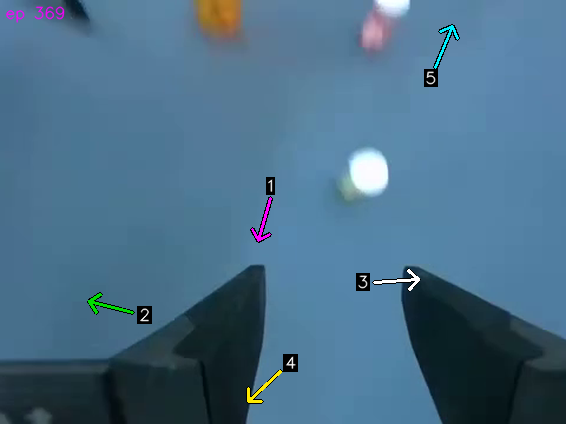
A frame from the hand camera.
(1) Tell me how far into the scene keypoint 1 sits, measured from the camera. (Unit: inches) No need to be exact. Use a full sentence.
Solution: From the viewpoint of this photo, keypoint 1 is 12 in away.
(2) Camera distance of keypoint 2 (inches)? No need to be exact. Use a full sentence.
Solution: Along the camera's viewing axis, keypoint 2 is 12 in out.
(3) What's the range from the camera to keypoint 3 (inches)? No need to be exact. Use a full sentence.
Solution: The photo places keypoint 3 at a depth of 4 in.
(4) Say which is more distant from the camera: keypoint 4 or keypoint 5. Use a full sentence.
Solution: Comparing keypoint 5 and keypoint 4, the more distant object is keypoint 5.
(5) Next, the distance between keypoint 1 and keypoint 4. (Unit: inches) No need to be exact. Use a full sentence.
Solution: In the real scene, keypoint 1 and keypoint 4 are separated by 9 in, point to point.
